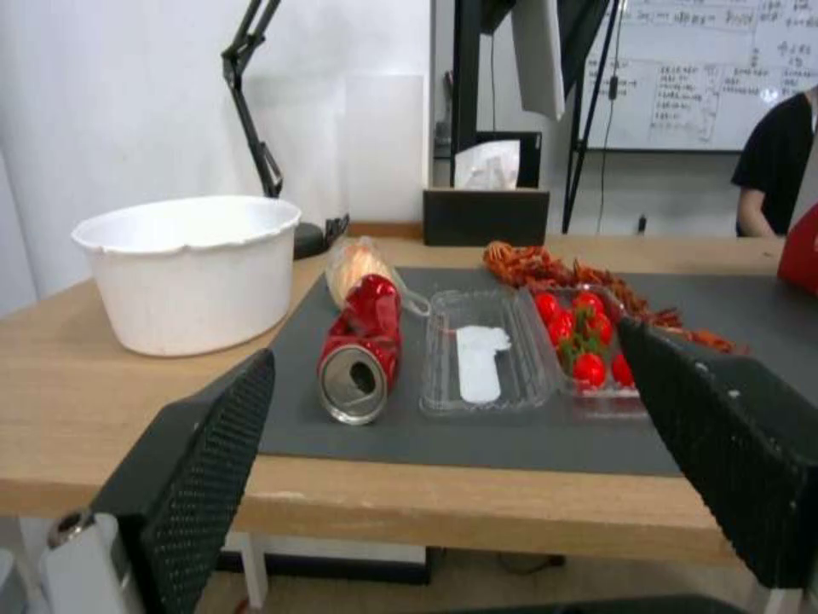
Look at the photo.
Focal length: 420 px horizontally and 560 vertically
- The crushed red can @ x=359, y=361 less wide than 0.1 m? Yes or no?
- yes
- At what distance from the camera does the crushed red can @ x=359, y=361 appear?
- About 0.314 m from the camera.
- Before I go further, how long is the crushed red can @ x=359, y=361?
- That's around 0.134 m.
